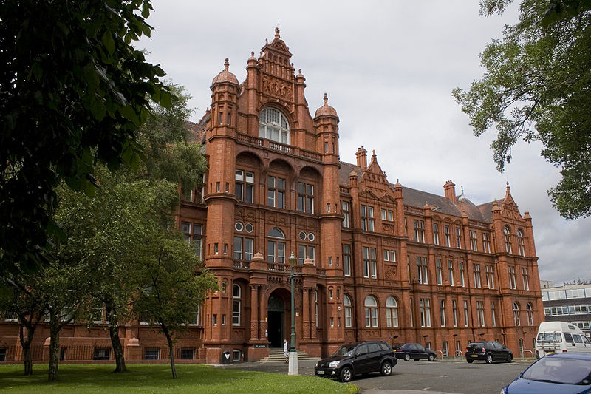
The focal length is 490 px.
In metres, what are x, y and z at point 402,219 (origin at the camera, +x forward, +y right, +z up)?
(49.16, 10.76, -2.31)

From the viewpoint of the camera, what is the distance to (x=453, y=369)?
1035 inches

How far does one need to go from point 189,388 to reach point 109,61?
44.9 ft

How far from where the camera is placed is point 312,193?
41594mm

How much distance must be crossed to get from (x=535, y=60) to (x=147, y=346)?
90.1 feet

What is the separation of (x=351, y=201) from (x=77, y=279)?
1207 inches

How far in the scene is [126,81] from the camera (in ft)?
21.1

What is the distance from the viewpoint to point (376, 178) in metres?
48.5

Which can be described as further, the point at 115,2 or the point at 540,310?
the point at 540,310

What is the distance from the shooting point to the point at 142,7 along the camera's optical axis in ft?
20.4

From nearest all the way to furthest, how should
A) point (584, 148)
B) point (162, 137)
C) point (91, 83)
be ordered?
1. point (91, 83)
2. point (584, 148)
3. point (162, 137)

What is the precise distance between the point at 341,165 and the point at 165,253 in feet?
108

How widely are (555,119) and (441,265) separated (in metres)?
38.4

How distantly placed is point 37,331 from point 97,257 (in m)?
13.1

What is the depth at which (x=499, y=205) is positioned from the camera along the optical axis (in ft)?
205

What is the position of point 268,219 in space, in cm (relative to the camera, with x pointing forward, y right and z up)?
(3791, -210, -172)

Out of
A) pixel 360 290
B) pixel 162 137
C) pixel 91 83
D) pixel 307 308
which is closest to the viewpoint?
pixel 91 83

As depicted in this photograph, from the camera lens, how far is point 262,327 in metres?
33.8

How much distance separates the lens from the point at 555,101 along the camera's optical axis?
656 inches

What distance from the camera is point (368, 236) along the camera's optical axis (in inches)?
1806

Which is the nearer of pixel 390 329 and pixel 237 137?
pixel 237 137

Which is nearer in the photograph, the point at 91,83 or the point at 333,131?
the point at 91,83

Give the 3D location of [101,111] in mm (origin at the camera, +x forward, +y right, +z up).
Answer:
(5406, -2150, 942)
